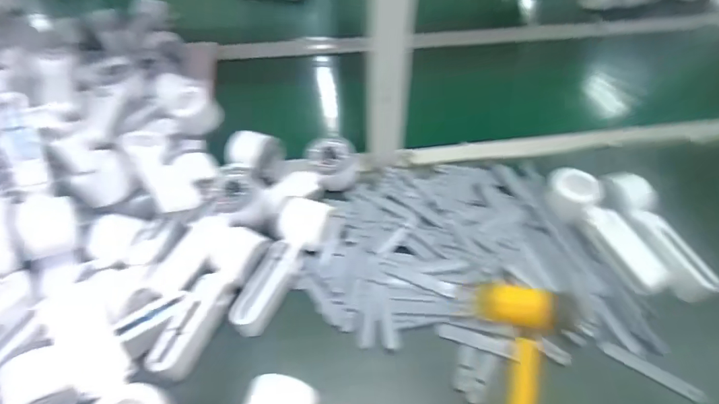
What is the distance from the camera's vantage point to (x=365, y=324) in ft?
1.470

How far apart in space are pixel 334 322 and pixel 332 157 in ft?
0.698

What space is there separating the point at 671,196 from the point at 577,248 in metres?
0.296

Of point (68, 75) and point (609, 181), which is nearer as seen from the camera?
point (609, 181)

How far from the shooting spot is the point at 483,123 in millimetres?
1423

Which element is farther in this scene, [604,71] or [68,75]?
[604,71]

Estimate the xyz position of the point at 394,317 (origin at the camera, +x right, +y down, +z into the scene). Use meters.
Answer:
(0.037, 0.122, 0.449)

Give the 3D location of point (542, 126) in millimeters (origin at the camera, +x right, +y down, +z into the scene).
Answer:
(569, -235, 1320)

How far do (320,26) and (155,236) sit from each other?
720 mm

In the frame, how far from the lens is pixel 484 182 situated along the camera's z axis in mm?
575

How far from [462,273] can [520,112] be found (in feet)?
3.324

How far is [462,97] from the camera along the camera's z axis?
4.684 ft

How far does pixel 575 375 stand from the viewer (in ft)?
1.500

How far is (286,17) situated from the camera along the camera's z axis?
0.991 meters

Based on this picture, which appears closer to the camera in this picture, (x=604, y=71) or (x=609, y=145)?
(x=609, y=145)

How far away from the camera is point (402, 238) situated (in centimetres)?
50.7

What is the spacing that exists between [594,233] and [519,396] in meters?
0.305

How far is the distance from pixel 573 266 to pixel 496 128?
984mm

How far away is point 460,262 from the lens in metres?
0.489

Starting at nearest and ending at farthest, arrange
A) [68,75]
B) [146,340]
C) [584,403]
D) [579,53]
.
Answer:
[146,340], [584,403], [68,75], [579,53]

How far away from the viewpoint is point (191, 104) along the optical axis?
58.9 centimetres

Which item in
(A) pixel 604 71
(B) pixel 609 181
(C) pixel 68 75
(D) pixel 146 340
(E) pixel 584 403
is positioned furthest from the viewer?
(A) pixel 604 71

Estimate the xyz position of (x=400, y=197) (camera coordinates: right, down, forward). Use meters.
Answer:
(0.053, -0.006, 0.553)
